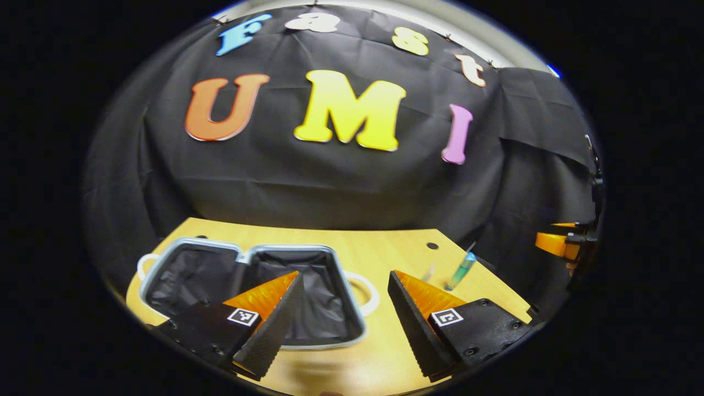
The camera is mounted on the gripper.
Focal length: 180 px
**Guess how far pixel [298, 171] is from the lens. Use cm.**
roughly 53.6cm

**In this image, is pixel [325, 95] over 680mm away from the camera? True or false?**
false

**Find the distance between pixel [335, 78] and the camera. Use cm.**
roughly 45.5cm

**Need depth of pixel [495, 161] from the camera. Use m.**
roughly 0.644m

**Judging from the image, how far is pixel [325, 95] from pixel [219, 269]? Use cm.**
roughly 62.3cm

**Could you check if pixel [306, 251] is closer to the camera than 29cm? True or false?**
false

